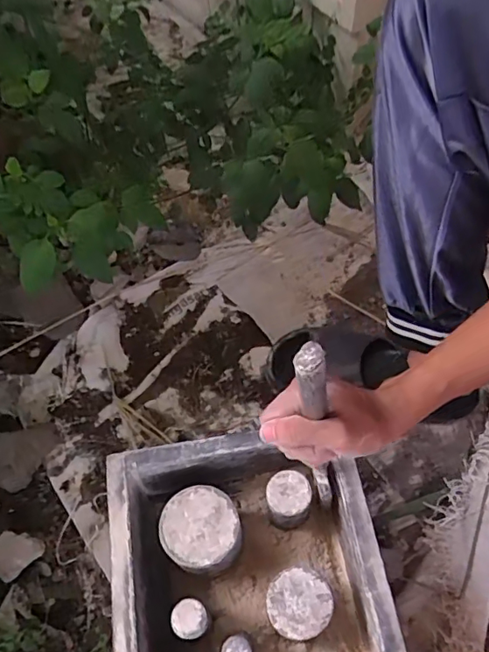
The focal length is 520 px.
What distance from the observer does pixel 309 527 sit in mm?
530

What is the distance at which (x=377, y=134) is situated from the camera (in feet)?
1.52

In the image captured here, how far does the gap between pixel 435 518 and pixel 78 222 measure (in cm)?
51.2

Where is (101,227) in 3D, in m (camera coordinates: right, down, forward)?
(-0.146, -0.098, 0.555)

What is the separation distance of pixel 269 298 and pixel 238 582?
15.56 inches

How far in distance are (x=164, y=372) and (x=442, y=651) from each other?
1.510 feet

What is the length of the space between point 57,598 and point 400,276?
0.51 metres

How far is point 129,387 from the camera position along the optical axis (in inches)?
27.40

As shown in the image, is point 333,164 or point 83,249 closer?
point 83,249

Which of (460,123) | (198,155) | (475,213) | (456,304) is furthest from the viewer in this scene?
(198,155)

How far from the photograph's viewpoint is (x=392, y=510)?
610 mm

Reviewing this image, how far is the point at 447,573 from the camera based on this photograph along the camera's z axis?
0.55 m

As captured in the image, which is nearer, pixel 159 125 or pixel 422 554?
pixel 422 554

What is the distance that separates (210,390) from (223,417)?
0.04 metres

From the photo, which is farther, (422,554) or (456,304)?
(422,554)

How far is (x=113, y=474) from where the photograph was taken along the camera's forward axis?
19.85 inches

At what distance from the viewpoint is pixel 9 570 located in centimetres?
55.8

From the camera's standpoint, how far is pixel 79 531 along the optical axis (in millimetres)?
593

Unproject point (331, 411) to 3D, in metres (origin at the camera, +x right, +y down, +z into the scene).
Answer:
(0.065, 0.065, 0.379)

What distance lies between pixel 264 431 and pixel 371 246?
0.51 meters

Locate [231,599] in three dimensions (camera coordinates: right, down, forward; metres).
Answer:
(-0.013, 0.280, 0.511)

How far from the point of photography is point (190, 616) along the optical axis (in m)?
0.44

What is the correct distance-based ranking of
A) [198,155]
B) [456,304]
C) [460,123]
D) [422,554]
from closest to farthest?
[460,123], [456,304], [422,554], [198,155]
